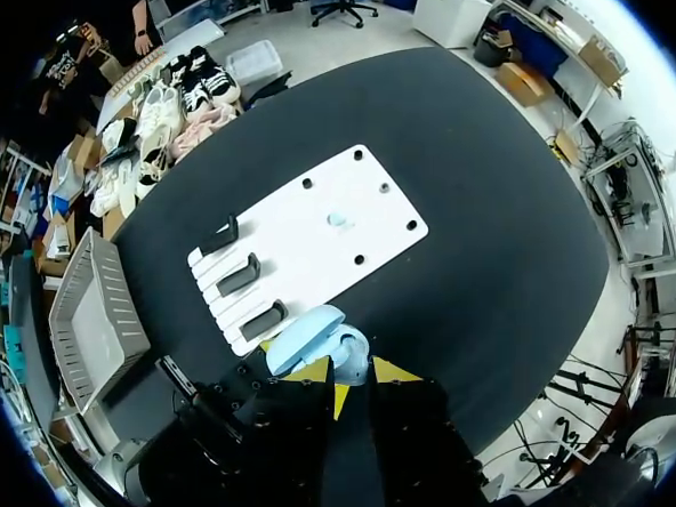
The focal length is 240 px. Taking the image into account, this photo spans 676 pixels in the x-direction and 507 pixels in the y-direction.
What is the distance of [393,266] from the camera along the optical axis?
29.8 cm

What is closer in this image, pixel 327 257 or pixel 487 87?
pixel 327 257

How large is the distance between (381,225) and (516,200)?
0.244 metres

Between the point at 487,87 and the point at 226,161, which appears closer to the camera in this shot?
the point at 226,161

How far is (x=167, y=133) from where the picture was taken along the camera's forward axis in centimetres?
56.5

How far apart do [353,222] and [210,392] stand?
24.4cm

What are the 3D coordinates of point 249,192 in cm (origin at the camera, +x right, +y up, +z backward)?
(-12.7, 8.8, -32.2)

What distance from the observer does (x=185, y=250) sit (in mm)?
311

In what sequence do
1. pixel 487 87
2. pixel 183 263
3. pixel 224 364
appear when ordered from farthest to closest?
pixel 487 87, pixel 183 263, pixel 224 364

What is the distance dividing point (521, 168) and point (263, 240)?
446mm

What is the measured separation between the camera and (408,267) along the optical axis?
0.297m

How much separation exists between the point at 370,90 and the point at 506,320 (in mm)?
437

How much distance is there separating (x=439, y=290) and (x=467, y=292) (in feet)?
0.144

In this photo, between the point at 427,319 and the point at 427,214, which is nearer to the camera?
the point at 427,319

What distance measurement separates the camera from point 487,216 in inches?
12.09

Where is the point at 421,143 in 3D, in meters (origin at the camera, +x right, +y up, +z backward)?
(0.127, 0.173, -0.330)

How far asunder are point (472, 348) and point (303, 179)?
323 millimetres

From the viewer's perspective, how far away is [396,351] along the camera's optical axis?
0.916ft

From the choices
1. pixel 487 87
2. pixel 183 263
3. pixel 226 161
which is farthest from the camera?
pixel 487 87

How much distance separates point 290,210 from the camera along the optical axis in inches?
12.02

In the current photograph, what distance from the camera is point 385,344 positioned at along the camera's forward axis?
28.1 cm

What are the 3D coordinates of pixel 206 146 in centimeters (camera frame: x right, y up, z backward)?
(-23.0, 18.7, -34.4)

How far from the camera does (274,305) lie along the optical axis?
0.852 ft
